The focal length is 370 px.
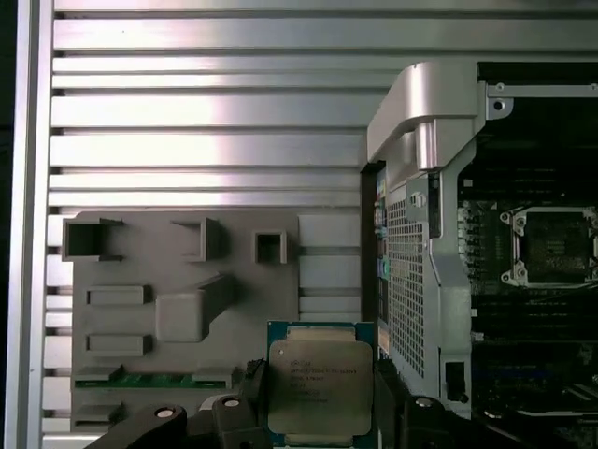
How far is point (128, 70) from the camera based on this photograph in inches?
14.61

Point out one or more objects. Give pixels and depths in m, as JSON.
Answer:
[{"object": "tray", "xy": [188, 308], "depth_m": 0.216}, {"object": "cpu", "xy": [320, 383], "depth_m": 0.150}]

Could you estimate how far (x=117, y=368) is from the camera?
1.137 feet

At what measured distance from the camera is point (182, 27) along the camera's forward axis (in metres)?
0.372

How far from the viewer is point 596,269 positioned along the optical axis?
33.4 cm

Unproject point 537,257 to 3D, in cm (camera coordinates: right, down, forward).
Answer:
(22.1, 2.7, 33.8)

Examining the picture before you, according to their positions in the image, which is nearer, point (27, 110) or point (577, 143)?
point (577, 143)

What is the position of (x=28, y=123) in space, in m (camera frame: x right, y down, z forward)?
(-0.271, -0.106, 0.370)

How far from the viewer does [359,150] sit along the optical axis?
0.357 metres

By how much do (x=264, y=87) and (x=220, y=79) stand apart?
4.6 centimetres

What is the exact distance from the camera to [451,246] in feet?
0.675

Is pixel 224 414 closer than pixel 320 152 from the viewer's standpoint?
Yes

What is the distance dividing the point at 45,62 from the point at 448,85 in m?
0.391

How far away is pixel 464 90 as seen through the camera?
0.194 metres

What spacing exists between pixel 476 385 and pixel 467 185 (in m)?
0.176

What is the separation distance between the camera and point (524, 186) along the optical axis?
341 mm

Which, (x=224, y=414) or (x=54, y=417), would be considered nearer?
(x=224, y=414)

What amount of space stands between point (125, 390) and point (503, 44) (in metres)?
0.504
